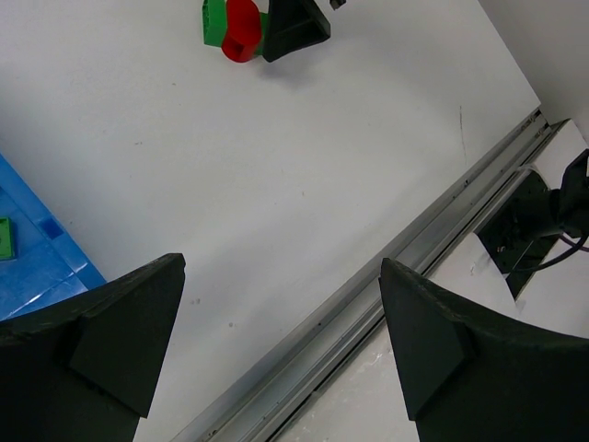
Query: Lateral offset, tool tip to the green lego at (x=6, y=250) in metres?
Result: 0.216 m left.
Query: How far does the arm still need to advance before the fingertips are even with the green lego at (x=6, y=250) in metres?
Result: 0.075 m.
